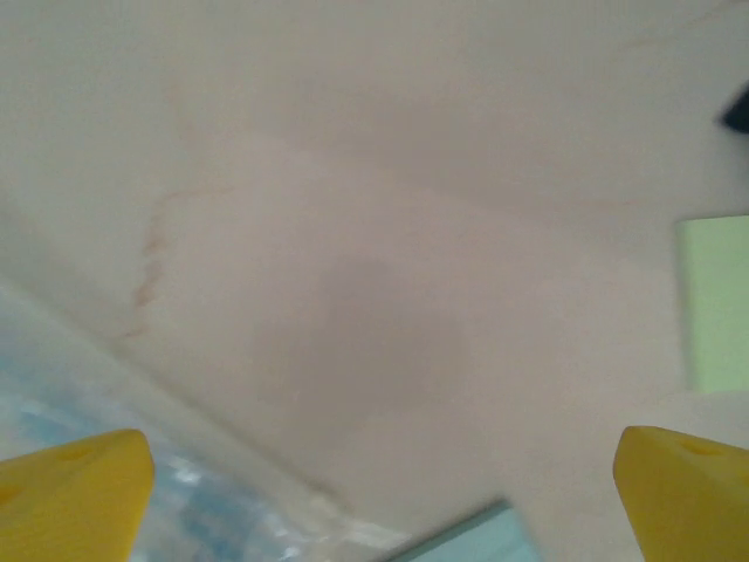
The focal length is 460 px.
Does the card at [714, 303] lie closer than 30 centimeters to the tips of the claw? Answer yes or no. yes
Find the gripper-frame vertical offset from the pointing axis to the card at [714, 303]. down: 2.6 centimeters
